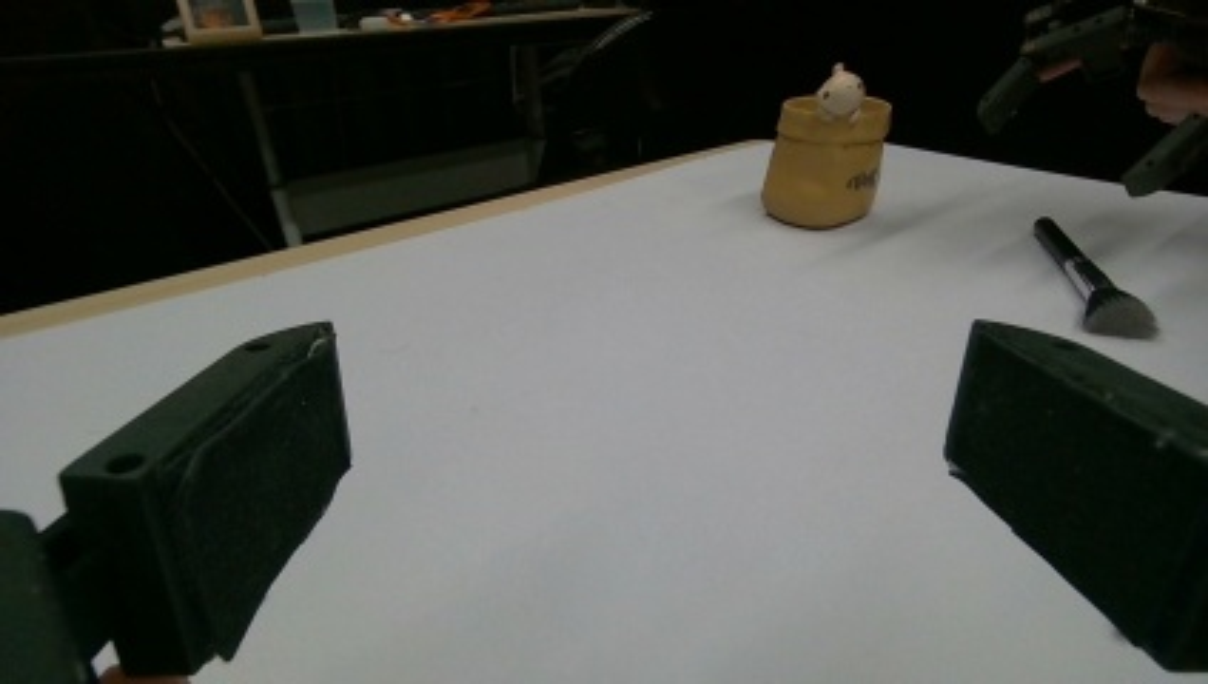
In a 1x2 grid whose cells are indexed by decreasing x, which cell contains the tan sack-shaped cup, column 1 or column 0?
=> Column 0.
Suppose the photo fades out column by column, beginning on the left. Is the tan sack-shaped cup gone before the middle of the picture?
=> No.
